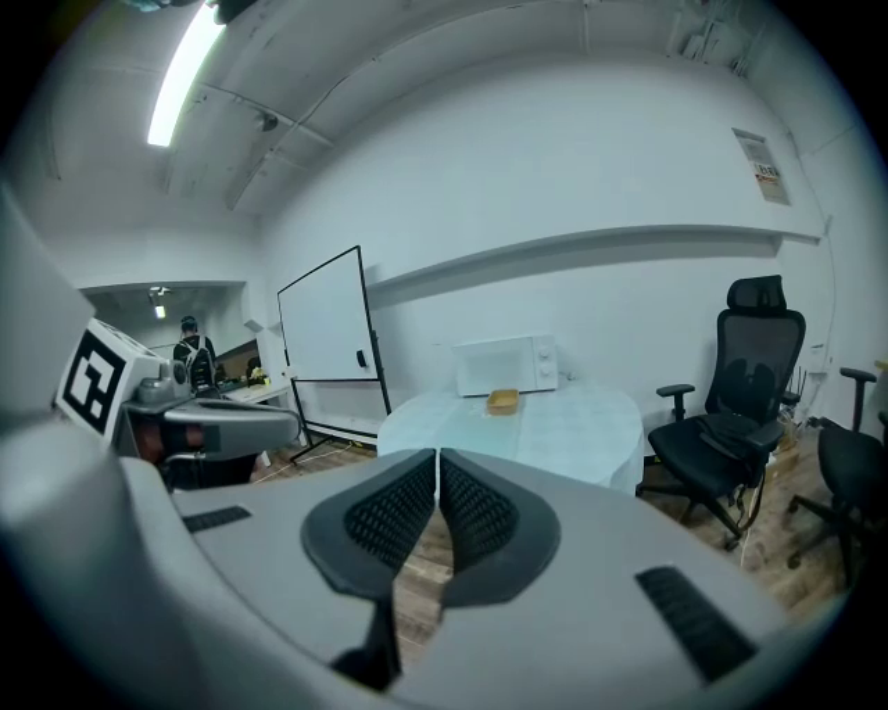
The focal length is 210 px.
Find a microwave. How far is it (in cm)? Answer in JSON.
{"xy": [522, 364], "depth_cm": 87.9}
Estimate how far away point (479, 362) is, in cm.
93.8
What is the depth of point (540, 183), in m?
0.889
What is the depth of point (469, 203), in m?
1.058
